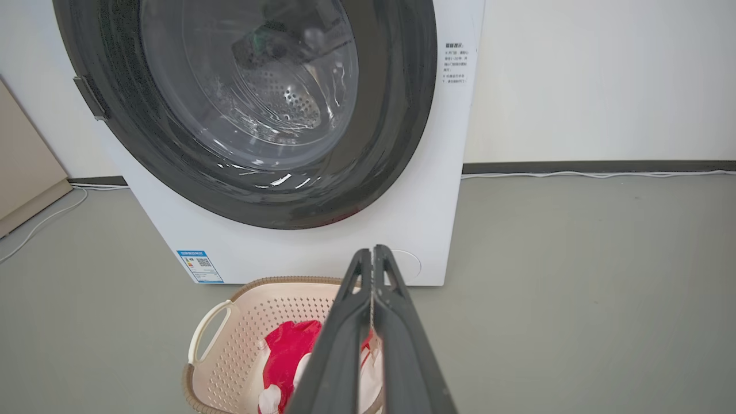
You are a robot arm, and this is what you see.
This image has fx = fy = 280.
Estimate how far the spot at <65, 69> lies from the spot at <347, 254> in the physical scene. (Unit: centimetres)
Around 52.7 cm, point to point.
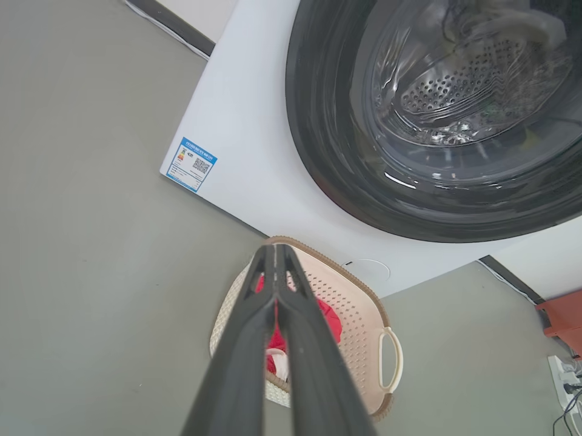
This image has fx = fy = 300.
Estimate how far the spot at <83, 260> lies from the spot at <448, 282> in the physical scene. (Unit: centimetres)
Around 100.1 cm, point to point.
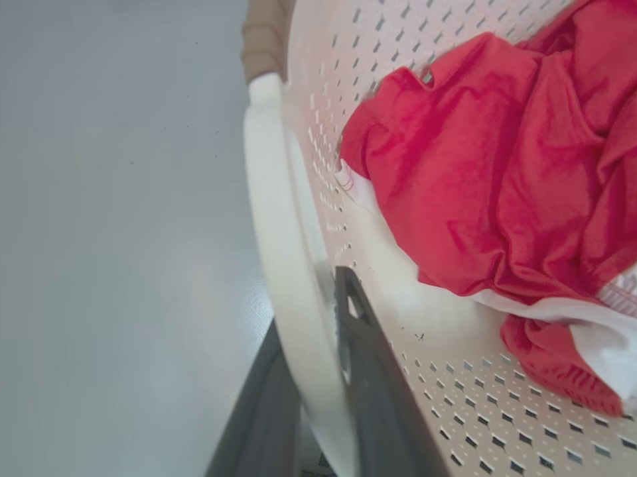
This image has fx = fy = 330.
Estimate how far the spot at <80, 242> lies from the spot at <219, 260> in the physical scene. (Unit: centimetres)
Around 17.0 cm, point to point.
